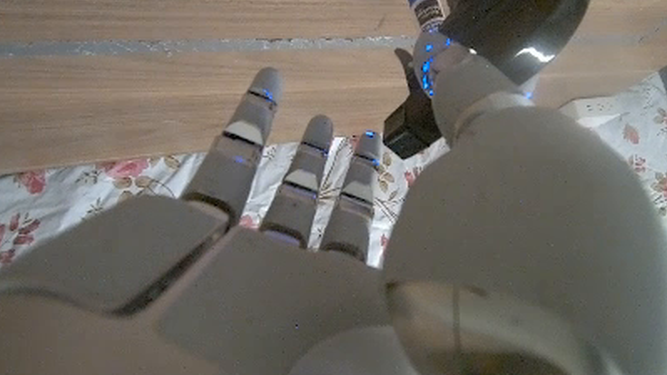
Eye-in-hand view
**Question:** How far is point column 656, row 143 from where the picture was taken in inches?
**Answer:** ~31.5 in

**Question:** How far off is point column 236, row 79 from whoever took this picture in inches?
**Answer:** ~17.3 in

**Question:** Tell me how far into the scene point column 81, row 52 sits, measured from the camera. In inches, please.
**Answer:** ~14.1 in

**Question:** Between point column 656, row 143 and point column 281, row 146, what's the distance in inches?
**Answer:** ~34.6 in

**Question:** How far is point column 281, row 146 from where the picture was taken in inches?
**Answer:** ~25.3 in

